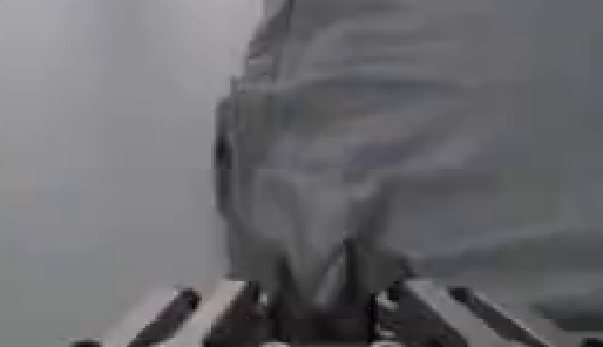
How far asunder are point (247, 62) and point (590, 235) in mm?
163

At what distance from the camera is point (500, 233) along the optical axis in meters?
0.24

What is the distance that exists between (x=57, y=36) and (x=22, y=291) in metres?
0.18

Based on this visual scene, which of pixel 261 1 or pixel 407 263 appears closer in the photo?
pixel 407 263

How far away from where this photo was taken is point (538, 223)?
0.796ft

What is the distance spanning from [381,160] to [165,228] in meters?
0.08

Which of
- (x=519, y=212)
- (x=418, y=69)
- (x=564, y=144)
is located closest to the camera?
(x=519, y=212)

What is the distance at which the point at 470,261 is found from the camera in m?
0.23

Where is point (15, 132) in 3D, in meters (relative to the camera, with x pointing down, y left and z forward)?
(-0.016, 0.115, 0.306)

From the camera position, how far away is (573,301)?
0.707 ft

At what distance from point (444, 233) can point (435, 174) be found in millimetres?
29

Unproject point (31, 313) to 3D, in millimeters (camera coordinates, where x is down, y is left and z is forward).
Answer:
(40, 77, 224)

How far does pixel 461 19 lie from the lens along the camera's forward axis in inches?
14.60

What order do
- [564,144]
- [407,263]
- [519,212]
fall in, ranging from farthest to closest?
[564,144] → [519,212] → [407,263]

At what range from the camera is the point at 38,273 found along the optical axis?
0.24 meters

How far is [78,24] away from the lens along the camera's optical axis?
1.283 ft

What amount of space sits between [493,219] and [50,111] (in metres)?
0.18

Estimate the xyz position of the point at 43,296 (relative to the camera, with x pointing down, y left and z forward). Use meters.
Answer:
(0.036, 0.076, 0.229)

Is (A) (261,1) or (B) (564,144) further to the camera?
(A) (261,1)

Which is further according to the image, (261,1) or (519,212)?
(261,1)

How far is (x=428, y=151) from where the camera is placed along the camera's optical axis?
27.6cm

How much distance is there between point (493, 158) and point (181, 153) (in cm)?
11.2

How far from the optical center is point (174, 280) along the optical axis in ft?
0.76
